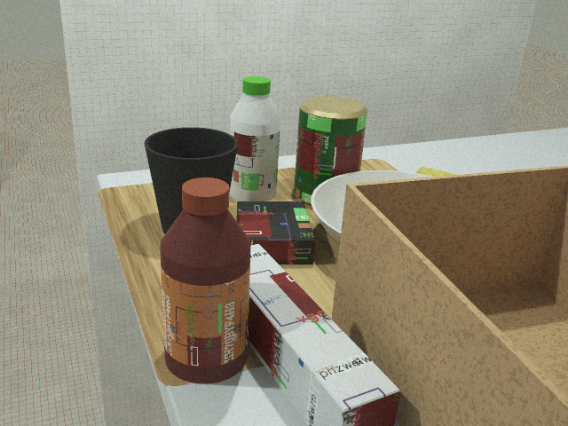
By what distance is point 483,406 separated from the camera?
302 millimetres

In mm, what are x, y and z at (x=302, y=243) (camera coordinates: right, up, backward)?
(17, -28, -553)

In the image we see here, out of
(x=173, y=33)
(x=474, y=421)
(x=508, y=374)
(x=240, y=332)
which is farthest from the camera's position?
(x=173, y=33)

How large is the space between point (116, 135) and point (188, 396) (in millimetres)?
589

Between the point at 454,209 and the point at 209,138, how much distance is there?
26.3cm

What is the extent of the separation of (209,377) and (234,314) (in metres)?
0.051

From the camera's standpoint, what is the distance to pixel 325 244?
1.973ft

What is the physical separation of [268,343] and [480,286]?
20.9 centimetres

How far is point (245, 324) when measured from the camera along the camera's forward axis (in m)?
0.418

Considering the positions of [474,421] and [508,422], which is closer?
[508,422]

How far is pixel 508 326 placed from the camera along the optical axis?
0.492 metres

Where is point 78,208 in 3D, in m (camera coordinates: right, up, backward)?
(-0.812, 0.019, -2.361)

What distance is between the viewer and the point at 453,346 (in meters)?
0.323

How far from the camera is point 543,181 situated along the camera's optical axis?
1.610 ft

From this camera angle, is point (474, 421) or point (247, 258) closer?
point (474, 421)

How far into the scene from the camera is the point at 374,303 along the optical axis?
412 mm

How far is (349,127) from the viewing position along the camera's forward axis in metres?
0.632
